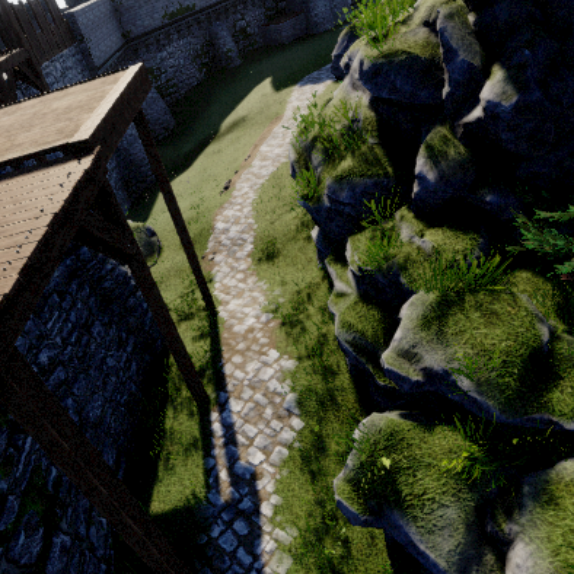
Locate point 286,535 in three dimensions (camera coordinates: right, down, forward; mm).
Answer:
(-23, 4188, 7473)

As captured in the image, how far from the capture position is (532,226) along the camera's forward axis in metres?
7.07

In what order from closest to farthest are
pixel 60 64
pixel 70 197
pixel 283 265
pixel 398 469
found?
pixel 70 197 < pixel 398 469 < pixel 283 265 < pixel 60 64

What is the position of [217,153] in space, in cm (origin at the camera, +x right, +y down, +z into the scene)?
(-404, -738, 2697)

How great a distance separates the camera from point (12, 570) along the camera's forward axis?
5.47 meters

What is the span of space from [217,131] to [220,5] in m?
13.5

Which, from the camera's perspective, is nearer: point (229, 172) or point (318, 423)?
point (318, 423)

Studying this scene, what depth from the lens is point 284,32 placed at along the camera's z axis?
39.5m

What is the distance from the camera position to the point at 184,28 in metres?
35.2

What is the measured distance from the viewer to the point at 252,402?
967cm

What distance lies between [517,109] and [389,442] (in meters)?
5.07

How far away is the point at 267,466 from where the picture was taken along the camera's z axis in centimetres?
855

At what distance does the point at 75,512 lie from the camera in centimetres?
699

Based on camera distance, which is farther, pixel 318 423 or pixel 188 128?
pixel 188 128

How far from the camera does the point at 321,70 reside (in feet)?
97.3

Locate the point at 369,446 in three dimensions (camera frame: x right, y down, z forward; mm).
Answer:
(1061, 2118, 6071)

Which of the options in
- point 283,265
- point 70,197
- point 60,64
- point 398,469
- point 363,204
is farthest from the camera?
point 60,64

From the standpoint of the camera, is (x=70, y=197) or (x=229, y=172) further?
(x=229, y=172)

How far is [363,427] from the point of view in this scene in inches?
268

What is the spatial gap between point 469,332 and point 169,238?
14281mm

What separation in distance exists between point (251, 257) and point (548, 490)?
10.7m

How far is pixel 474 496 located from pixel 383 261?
4034mm

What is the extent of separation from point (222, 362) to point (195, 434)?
196 centimetres
